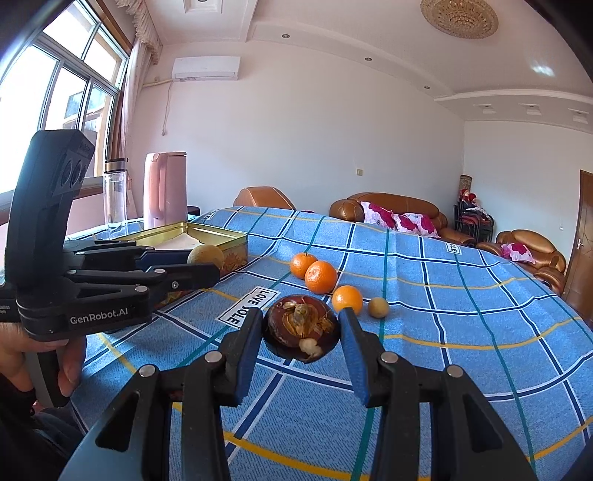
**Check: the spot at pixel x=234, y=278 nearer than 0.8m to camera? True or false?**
true

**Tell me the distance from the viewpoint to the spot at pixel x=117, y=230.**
0.43m

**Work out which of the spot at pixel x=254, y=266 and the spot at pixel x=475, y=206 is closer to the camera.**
the spot at pixel x=254, y=266

